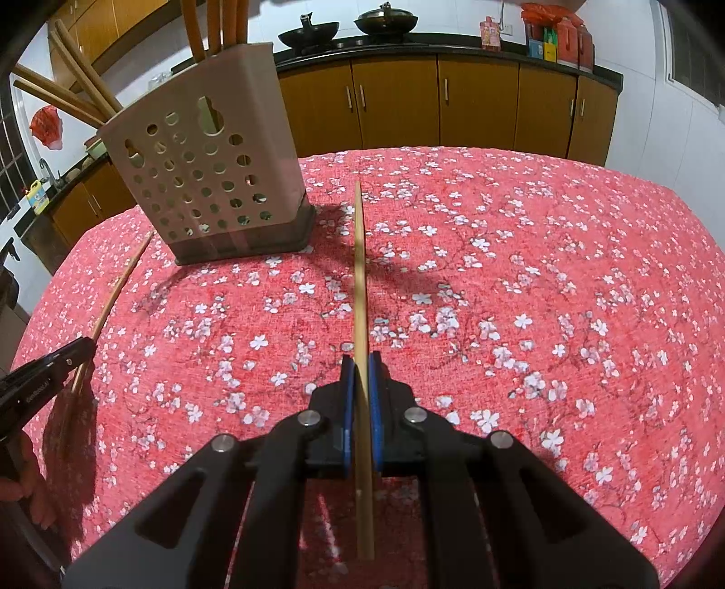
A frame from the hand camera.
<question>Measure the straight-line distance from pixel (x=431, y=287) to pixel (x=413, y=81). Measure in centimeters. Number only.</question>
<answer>123.4</answer>
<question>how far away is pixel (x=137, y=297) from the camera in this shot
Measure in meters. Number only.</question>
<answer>0.190</answer>
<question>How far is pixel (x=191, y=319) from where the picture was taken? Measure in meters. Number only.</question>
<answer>0.164</answer>
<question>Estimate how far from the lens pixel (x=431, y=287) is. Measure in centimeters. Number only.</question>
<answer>15.7</answer>
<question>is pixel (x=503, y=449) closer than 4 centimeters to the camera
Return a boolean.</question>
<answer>false</answer>
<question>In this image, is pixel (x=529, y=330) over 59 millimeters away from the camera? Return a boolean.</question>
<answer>true</answer>
